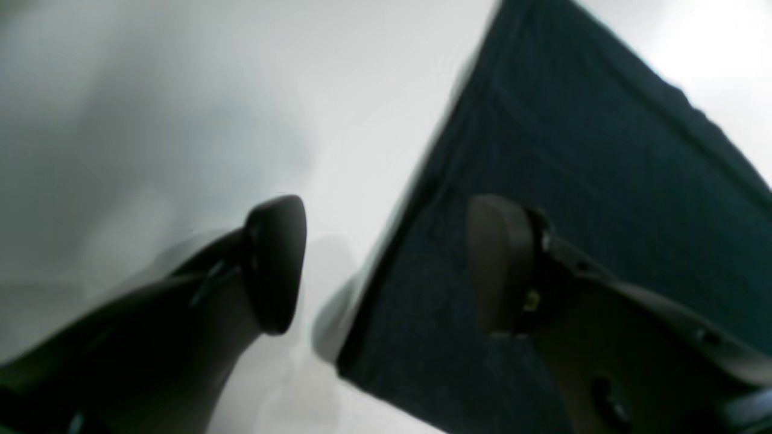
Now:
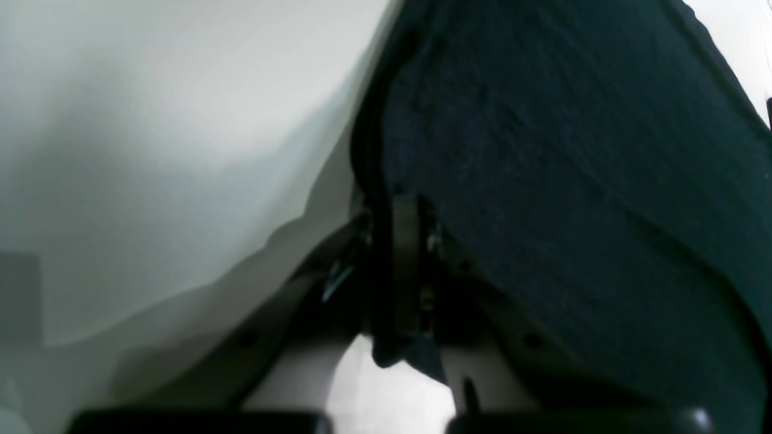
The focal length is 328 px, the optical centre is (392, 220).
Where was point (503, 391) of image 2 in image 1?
on the gripper
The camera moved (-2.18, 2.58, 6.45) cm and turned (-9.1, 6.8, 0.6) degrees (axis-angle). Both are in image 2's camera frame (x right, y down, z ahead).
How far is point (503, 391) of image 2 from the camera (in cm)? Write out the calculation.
In image 1: it moves with the camera, so can't triangulate
Depth by eye ≈ 6.0 cm
